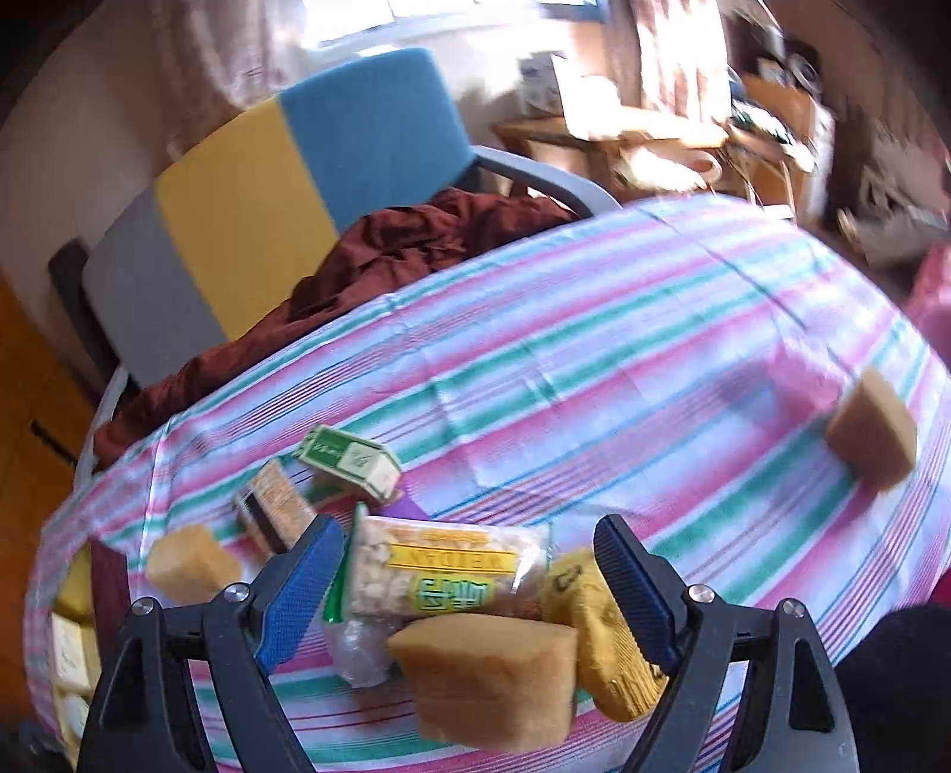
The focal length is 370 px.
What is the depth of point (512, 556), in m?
0.164
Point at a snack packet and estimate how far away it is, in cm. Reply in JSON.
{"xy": [446, 574], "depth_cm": 15.4}
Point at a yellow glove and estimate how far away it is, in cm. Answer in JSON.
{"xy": [607, 643], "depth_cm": 11.1}
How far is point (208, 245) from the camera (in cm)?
64.1
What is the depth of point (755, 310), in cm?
24.5
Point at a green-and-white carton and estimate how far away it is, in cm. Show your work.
Pixel: (351, 458)
Edges: (340, 479), (363, 439)
Size in pixels = sqrt((363 - 340)**2 + (479 - 439)**2) = 46 px
True size ~ 2.9 cm
Distance = focal length * true size / size in pixels = 370 * 2.9 / 46 = 23.3 cm
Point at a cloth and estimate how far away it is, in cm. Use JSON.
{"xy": [595, 333], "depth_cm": 27.4}
